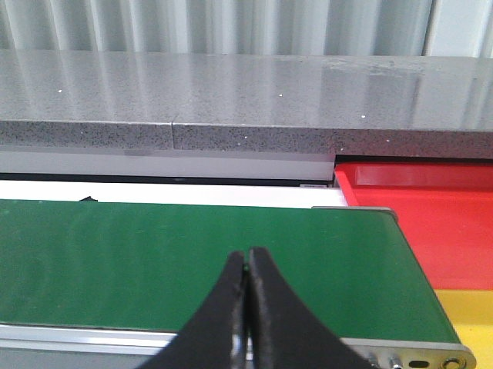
[INFO] the yellow tray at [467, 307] left or right of hand: right
[INFO] the yellow tray along-axis offset from the jaw tips: 16.3 centimeters
